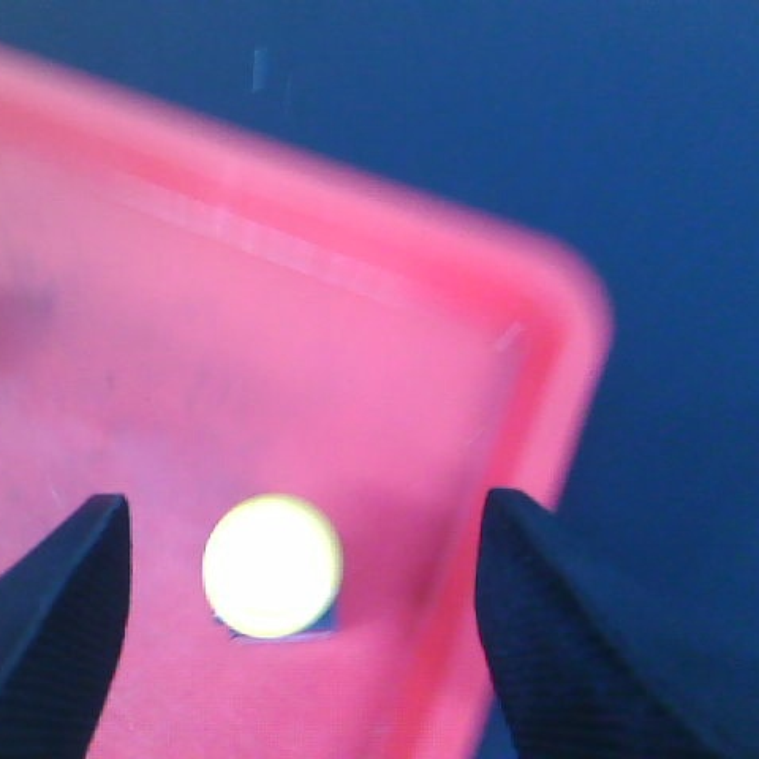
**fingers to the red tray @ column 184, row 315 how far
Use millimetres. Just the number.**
230

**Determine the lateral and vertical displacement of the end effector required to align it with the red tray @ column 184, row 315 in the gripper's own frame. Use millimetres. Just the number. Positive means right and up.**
[-49, -35]

